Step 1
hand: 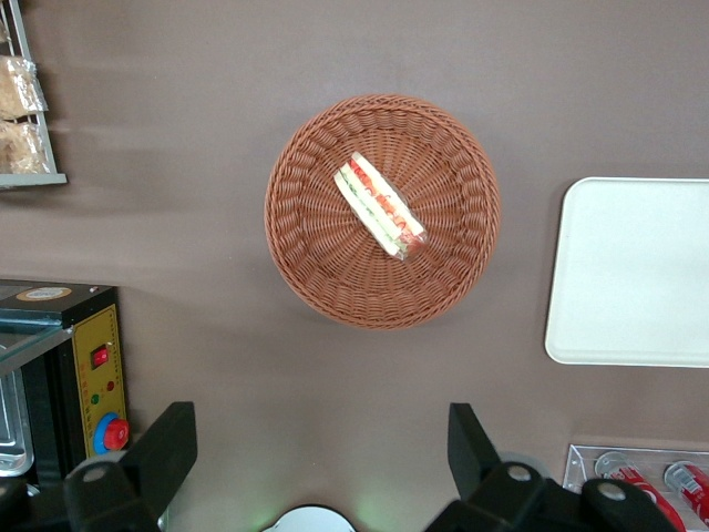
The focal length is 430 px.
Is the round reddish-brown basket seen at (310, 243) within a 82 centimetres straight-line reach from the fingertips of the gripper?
yes
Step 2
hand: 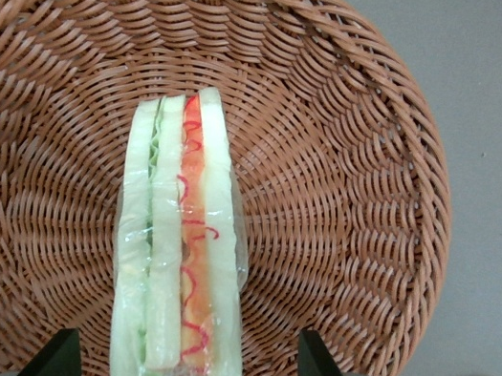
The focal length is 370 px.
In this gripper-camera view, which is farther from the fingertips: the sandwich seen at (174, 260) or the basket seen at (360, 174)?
basket
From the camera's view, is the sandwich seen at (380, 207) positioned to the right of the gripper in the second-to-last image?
yes
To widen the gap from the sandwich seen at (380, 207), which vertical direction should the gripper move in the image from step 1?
down
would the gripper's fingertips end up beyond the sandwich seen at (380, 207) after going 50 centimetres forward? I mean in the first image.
yes
